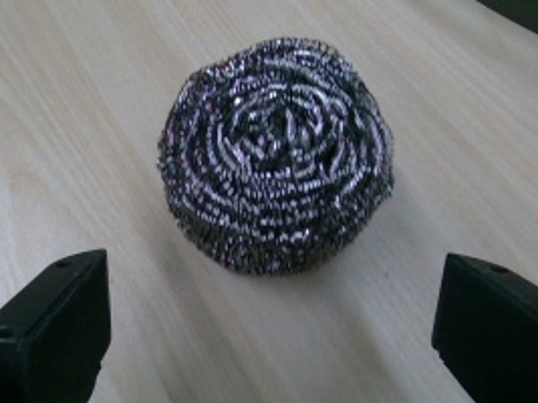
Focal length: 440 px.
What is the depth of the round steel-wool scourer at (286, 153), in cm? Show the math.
Real size ≈ 5.5 cm
Opposite edges: (170, 204), (379, 114)
Apparent size = sqrt((379 - 170)^2 + (204 - 114)^2) = 228 px
Depth = focal length * real size / apparent size = 440 * 5.5 / 228 = 10.6 cm
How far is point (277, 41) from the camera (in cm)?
11.1
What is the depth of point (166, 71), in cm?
15.4
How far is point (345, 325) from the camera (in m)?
0.127
